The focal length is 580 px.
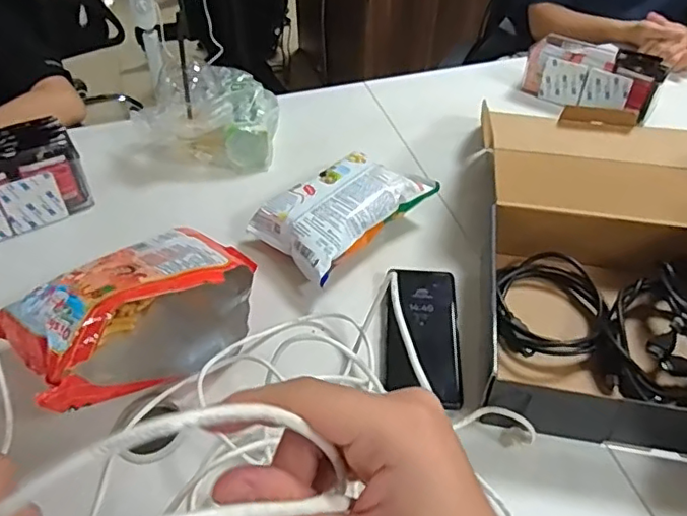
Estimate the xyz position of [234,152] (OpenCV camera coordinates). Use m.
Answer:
(-0.155, -0.152, 0.818)

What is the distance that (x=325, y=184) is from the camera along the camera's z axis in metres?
0.71

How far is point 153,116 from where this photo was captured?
875 millimetres

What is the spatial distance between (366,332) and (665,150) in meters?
0.56

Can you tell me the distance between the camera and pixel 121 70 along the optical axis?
98.84 inches

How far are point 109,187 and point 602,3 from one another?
1100mm

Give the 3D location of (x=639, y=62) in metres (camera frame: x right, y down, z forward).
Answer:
(0.449, -0.297, 0.858)

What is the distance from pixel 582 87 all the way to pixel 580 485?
0.63 m

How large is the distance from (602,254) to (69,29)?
1699mm

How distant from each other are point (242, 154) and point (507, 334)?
43.9 centimetres

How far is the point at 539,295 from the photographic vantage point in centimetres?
66.9

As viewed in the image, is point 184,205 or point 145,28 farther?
point 145,28

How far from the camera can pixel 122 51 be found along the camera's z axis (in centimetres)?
247.9

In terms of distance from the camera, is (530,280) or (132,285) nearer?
(132,285)

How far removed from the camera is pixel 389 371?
0.59 metres

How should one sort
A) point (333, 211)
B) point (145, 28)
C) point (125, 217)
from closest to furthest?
point (333, 211), point (125, 217), point (145, 28)

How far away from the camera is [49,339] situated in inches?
20.15

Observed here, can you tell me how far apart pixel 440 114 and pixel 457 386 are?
0.51 m

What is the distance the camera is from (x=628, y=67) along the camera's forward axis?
865 mm

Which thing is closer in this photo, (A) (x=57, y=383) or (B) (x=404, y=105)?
(A) (x=57, y=383)

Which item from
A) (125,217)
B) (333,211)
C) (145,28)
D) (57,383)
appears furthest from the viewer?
(145,28)

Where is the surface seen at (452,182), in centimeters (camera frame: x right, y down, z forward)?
(15.3, -10.8, 80.9)

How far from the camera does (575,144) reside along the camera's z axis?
0.86 meters
